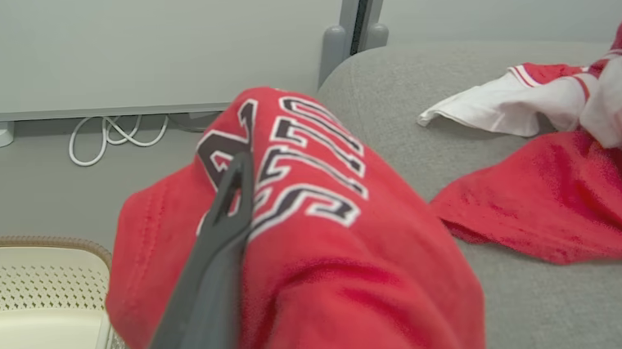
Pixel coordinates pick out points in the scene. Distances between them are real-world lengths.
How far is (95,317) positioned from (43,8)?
0.489 m

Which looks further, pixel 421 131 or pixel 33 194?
pixel 33 194

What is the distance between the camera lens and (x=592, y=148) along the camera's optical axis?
292 millimetres

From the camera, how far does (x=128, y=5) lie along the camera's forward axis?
60.7 cm

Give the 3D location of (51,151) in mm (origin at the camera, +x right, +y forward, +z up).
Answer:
(-531, 761, 45)

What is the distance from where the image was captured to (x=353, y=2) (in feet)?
2.225

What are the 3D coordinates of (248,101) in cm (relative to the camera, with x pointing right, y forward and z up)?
(-1.6, 10.2, 1.9)

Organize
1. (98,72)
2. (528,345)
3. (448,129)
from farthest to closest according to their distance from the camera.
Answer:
1. (98,72)
2. (448,129)
3. (528,345)

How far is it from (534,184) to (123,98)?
2.303 feet

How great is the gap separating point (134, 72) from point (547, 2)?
763 mm

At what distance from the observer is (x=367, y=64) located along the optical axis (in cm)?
44.1

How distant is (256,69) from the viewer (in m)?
0.741

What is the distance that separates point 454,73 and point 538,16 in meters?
0.489

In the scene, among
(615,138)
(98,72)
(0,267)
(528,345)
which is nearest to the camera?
(528,345)

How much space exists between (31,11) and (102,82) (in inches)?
6.53

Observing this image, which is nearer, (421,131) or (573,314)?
(573,314)

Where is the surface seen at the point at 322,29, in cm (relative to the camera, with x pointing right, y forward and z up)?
(2.0, 70.4, 26.0)

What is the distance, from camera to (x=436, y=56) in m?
0.432

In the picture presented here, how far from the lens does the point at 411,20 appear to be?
72.3 cm

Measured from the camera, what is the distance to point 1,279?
19.04 inches

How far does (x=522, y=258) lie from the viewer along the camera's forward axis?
10.16 inches

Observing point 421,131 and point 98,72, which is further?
point 98,72

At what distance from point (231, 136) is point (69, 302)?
557 millimetres
